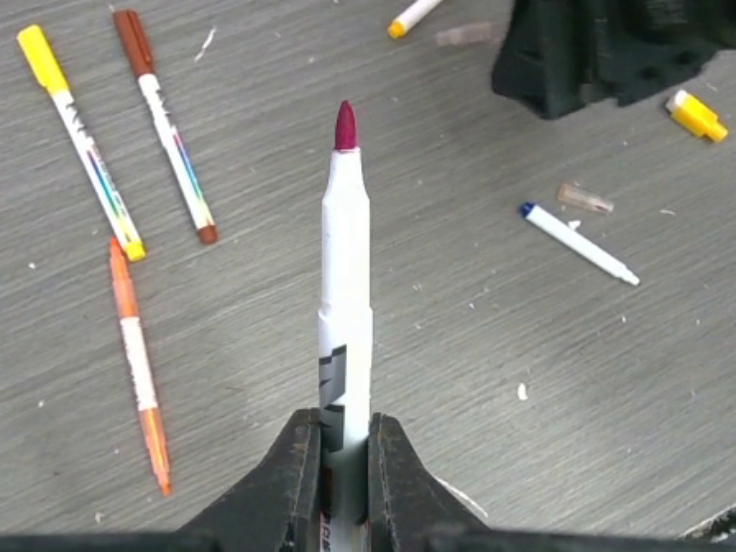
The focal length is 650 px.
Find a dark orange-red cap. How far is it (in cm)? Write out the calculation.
Pixel: (127, 22)
Edges: (123, 10), (146, 73)
Apparent size = √((146 - 123)² + (73 - 10)²) = 67 px
Real size ≈ 3.9 cm
Depth = focal length × real size / apparent size = 650 × 3.9 / 67 = 37.8 cm
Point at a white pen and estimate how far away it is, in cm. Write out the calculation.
Pixel: (542, 219)
Edges: (521, 205), (638, 283)
Apparent size = √((638 - 521)² + (283 - 205)²) = 141 px
Real size ≈ 8.4 cm
Depth = focal length × real size / apparent size = 650 × 8.4 / 141 = 38.7 cm
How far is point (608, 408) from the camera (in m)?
0.375
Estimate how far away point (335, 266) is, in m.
0.111
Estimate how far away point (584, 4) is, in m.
0.266
